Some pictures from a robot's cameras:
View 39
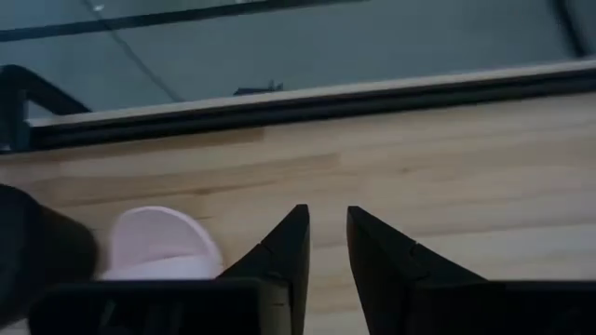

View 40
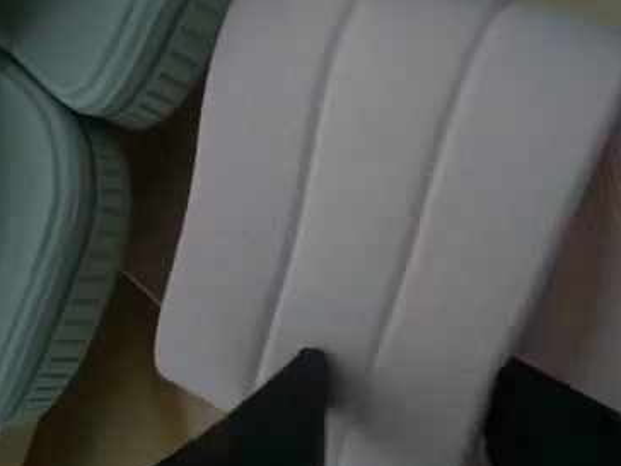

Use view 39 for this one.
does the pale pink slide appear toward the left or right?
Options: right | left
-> left
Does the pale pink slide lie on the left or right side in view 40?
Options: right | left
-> right
